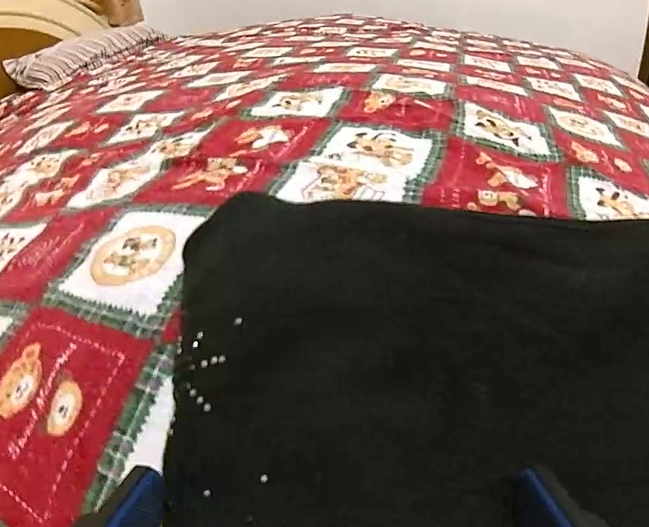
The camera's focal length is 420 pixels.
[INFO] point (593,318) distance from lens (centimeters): 11.6
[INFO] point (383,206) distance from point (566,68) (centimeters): 73.2
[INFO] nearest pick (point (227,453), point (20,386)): point (227,453)
